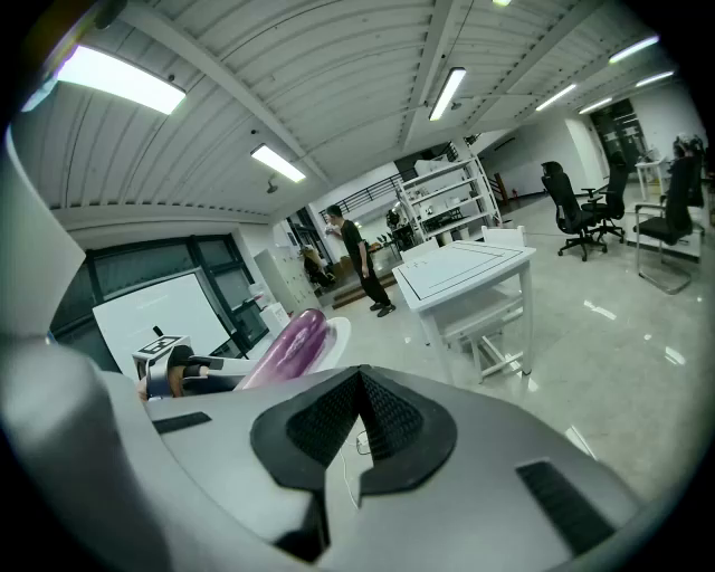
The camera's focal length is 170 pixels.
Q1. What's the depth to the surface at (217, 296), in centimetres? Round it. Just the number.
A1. 225

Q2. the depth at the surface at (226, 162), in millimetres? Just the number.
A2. 1528

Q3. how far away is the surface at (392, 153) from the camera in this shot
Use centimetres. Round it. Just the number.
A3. 329

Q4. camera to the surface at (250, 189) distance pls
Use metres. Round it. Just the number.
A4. 2.43

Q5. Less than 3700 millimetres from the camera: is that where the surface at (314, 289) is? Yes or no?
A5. No

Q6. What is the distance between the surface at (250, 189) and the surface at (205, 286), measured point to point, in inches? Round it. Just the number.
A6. 72

